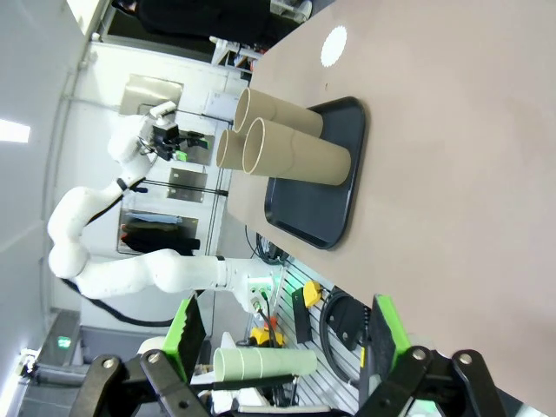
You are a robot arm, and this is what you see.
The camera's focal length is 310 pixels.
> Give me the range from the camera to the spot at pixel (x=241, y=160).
63.1 cm
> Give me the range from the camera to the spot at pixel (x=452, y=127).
32.1 cm
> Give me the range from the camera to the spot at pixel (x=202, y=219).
433.7 cm
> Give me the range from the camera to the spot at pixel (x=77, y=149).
353.0 cm
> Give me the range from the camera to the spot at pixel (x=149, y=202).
401.8 cm
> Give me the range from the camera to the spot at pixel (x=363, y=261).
44.1 cm
